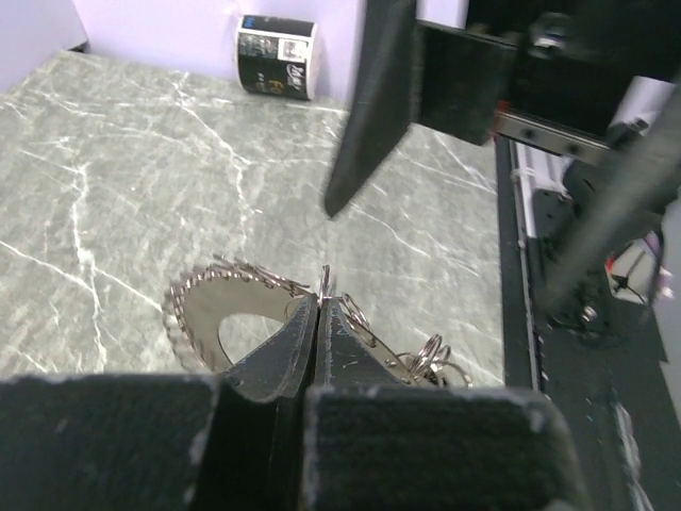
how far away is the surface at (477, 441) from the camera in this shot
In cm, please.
Depth: 3.1 cm.
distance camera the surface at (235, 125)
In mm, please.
The camera is 582 mm from the surface at (235, 125).
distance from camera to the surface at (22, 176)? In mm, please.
About 490 mm from the camera.
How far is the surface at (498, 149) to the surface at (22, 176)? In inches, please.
Roughly 24.3 in in a straight line.
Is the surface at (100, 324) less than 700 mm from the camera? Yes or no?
Yes
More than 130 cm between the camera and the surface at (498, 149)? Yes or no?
No
